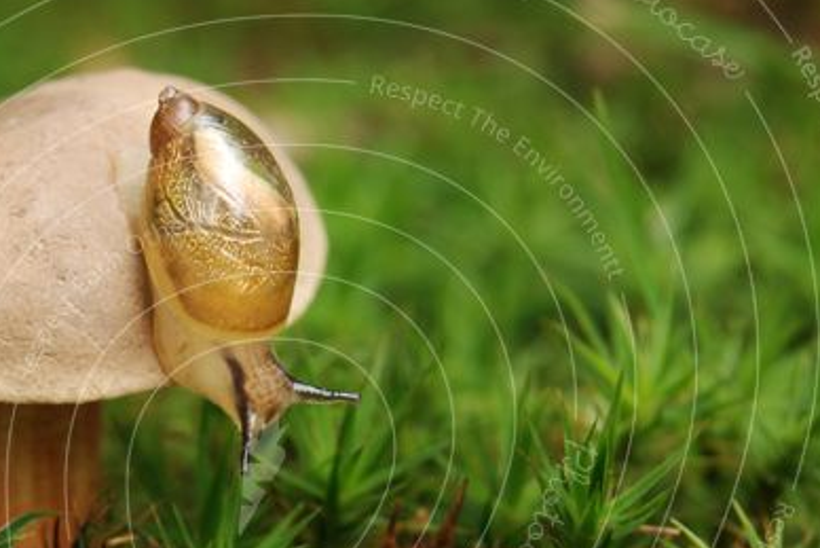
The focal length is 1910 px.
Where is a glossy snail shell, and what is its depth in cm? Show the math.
Position in the image: (218, 221)
Endpoints: (180, 92), (252, 337)
Span in the image = √((252 − 180)² + (337 − 92)²) = 255 px
True span ≈ 1.5 cm
Distance from the camera = focal length × true span ÷ span in the image = 1910 × 1.5 ÷ 255 = 11.2 cm
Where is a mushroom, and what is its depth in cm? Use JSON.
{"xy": [62, 286], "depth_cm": 11.5}
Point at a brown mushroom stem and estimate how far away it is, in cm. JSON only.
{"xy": [28, 485], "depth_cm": 13.3}
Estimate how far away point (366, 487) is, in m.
0.135
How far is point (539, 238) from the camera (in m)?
0.181
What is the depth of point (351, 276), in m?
0.174
